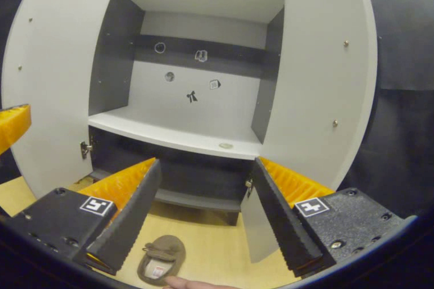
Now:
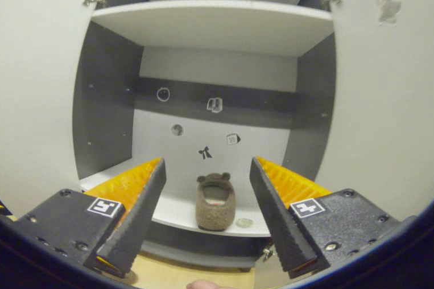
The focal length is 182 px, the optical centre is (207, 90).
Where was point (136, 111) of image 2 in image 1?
[135, 62]
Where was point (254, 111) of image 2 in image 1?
[231, 62]
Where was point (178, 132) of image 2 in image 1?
[170, 78]
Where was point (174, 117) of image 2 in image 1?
[168, 66]
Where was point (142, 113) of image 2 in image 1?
[140, 63]
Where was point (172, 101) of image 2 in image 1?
[166, 53]
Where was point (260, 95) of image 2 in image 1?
[236, 50]
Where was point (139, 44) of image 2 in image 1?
[142, 9]
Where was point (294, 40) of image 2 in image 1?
[261, 8]
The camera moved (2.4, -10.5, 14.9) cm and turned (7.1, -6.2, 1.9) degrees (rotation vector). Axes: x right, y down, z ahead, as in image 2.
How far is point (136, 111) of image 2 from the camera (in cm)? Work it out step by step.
In image 1: (135, 62)
Lens distortion: too large to triangulate
Estimated depth ≈ 57.0 cm
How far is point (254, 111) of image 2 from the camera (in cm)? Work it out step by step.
In image 1: (231, 62)
Lens distortion: too large to triangulate
Estimated depth ≈ 49.0 cm
